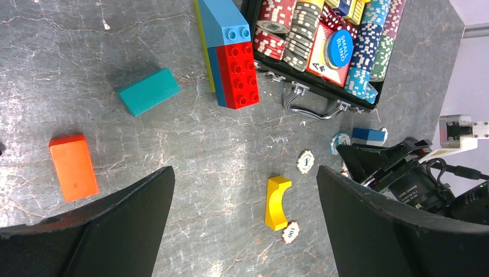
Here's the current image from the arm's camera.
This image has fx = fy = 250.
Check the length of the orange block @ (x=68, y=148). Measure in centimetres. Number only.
5.3
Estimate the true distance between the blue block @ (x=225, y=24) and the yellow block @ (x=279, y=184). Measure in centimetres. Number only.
22.2
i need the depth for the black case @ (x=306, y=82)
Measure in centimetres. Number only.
33.7
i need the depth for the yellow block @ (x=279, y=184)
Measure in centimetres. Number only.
35.8
